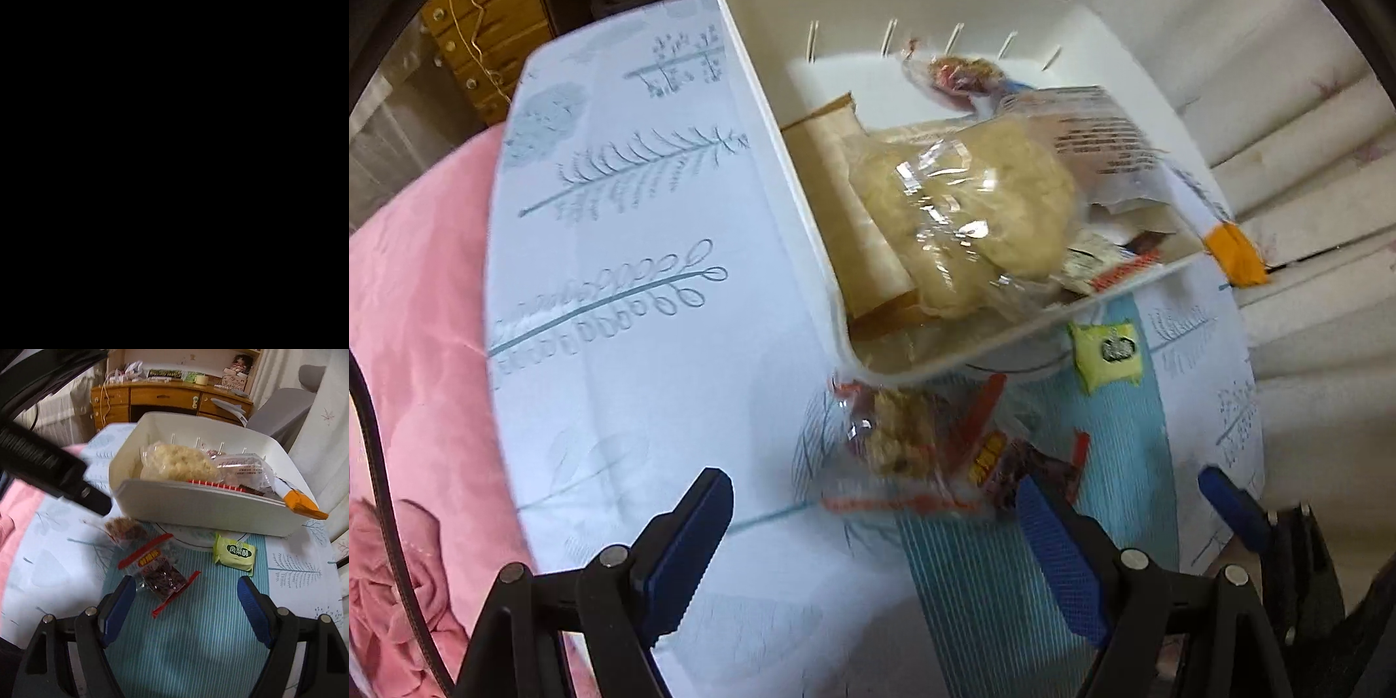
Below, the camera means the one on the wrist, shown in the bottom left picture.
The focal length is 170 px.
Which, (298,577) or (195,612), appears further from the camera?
(298,577)

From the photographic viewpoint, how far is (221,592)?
0.646 feet

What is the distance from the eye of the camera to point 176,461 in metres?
0.195

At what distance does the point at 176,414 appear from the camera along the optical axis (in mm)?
311

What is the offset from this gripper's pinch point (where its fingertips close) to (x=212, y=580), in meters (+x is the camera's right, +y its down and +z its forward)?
(0.040, 0.031, 0.079)

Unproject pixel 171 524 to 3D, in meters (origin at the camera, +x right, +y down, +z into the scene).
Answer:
(-0.005, 0.001, 0.251)

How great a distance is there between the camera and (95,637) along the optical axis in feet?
0.183

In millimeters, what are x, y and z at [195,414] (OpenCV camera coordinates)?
(134, -770, 969)

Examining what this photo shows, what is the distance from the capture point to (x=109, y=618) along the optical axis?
0.227ft

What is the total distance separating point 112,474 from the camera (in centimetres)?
19.7

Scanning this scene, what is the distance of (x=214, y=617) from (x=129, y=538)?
144 millimetres

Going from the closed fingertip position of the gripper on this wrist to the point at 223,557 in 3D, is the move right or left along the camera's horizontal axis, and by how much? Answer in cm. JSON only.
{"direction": "right", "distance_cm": 5.5}

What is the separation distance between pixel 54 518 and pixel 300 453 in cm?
71.6

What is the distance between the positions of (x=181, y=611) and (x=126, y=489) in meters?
0.159

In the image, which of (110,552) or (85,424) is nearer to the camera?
(110,552)

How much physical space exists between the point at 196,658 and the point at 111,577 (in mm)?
148

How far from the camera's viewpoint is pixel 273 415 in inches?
21.21

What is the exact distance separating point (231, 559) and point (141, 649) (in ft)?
0.541

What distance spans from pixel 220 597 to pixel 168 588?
7.3cm

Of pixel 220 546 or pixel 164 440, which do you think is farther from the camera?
pixel 164 440

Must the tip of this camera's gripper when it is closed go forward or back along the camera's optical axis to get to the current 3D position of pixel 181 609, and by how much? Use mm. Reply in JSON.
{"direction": "forward", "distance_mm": 56}

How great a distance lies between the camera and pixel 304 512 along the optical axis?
14.3cm

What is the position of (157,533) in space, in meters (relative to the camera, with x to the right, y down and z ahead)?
(-0.025, 0.014, 0.240)

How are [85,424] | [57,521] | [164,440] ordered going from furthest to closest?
[85,424] → [164,440] → [57,521]

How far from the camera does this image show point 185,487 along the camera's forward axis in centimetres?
17.6

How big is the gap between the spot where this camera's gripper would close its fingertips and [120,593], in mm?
57

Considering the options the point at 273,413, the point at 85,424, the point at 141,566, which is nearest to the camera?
the point at 141,566
